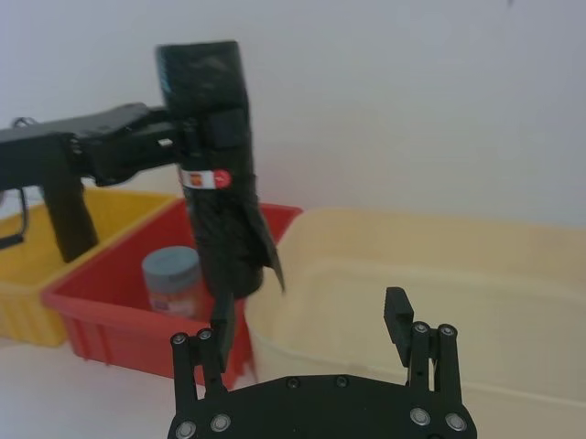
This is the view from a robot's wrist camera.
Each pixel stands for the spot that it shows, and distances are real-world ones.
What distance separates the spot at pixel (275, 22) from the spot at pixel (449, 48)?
approx. 8.4 inches
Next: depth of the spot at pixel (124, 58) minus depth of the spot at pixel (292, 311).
approx. 5.2 inches
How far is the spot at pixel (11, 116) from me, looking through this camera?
approx. 24.0 inches
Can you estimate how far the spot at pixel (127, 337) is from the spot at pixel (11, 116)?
approx. 21.2 inches
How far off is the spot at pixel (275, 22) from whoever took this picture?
approx. 17.9 inches
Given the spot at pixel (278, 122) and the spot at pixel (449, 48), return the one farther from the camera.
the spot at pixel (278, 122)
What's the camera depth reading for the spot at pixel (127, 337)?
approx. 11.6 inches
